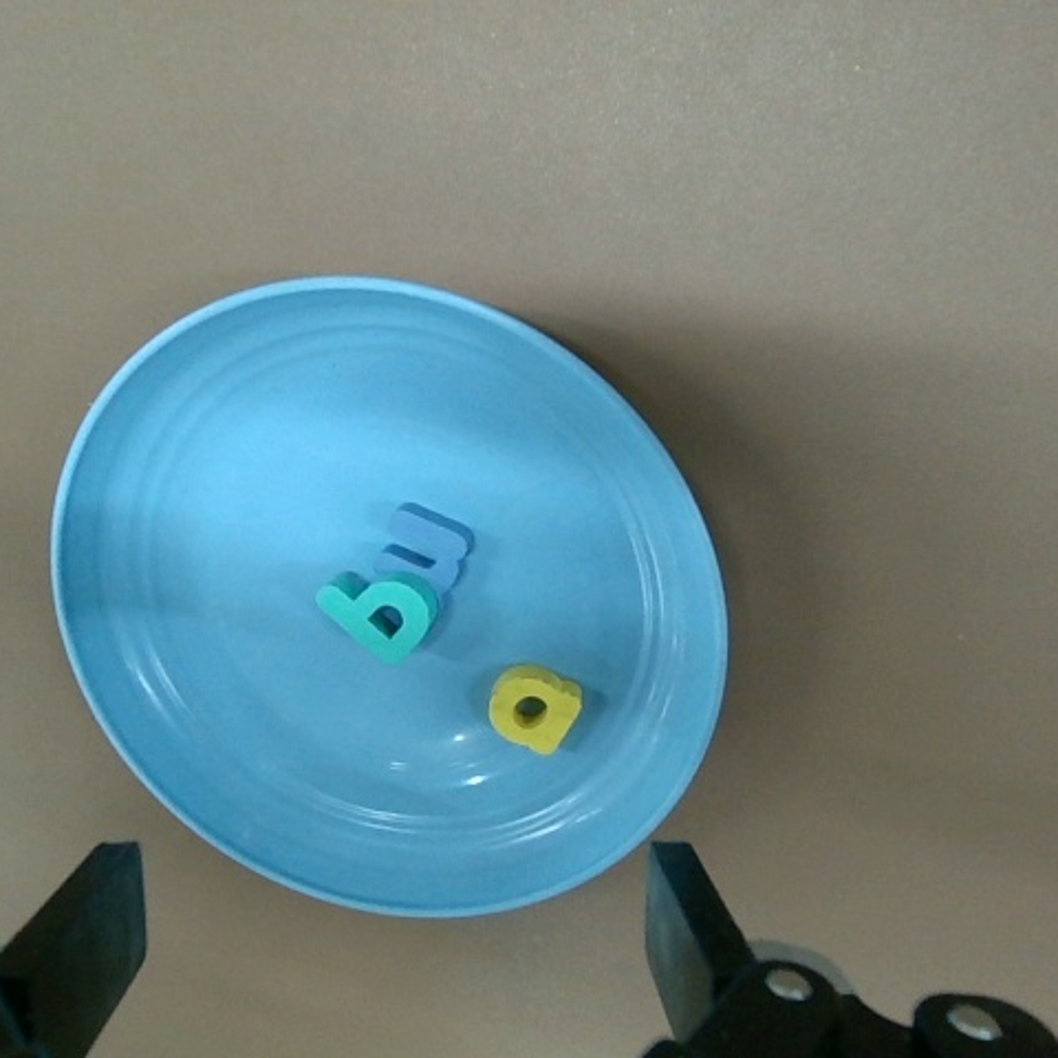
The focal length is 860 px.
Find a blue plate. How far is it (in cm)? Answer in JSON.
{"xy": [184, 532], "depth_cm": 26.4}
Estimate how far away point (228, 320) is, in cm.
22.1
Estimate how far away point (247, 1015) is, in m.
0.345
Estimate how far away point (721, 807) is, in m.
0.267
